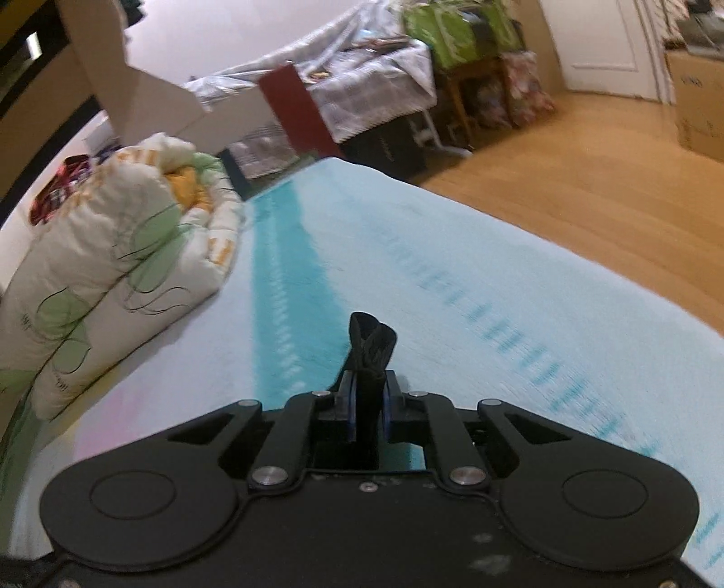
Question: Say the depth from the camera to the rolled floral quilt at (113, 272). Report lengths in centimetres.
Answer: ~41.6 centimetres.

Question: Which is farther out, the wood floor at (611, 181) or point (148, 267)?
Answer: The wood floor at (611, 181).

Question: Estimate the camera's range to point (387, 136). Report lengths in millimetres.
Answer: ~1368 millimetres.

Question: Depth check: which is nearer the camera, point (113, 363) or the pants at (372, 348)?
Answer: The pants at (372, 348).

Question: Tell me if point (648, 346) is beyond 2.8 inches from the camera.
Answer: Yep.

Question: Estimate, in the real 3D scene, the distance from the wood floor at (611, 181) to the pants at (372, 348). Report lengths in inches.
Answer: ~46.6 inches.

